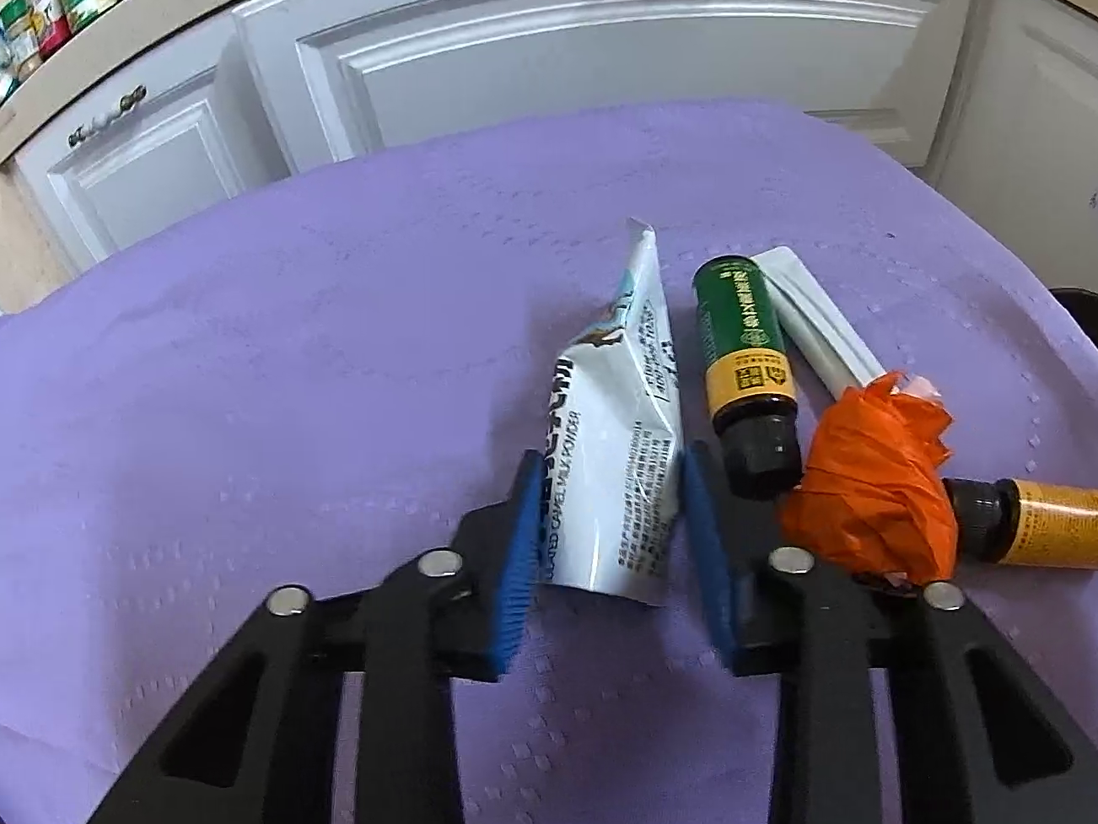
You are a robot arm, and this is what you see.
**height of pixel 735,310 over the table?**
19 millimeters

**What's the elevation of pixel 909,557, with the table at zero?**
35 millimeters

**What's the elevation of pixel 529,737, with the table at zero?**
0 millimeters

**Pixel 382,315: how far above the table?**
0 millimeters

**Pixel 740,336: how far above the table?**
19 millimeters

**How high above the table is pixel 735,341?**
18 millimeters

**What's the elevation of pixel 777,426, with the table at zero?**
16 millimeters

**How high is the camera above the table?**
123 millimeters

